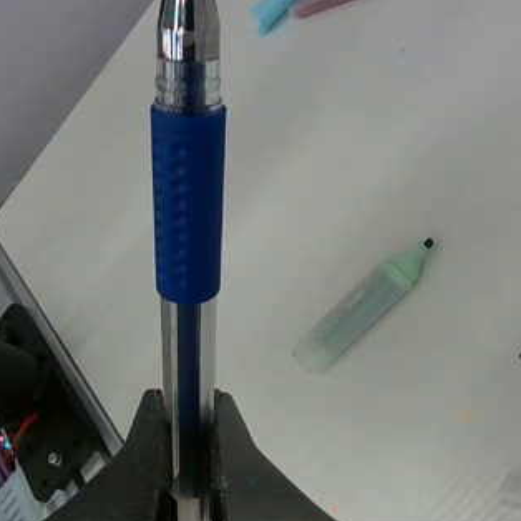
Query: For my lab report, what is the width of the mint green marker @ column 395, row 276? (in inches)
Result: Approximately 0.9 inches
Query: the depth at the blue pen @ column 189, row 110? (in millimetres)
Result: Approximately 83 millimetres
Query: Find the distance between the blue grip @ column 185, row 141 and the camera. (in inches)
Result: Approximately 3.4 inches
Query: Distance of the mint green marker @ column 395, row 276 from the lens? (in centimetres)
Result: Approximately 36.6 centimetres
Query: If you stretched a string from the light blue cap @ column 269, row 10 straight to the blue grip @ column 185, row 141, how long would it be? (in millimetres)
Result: Approximately 500 millimetres
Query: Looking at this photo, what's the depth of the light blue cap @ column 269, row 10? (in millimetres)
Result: Approximately 527 millimetres
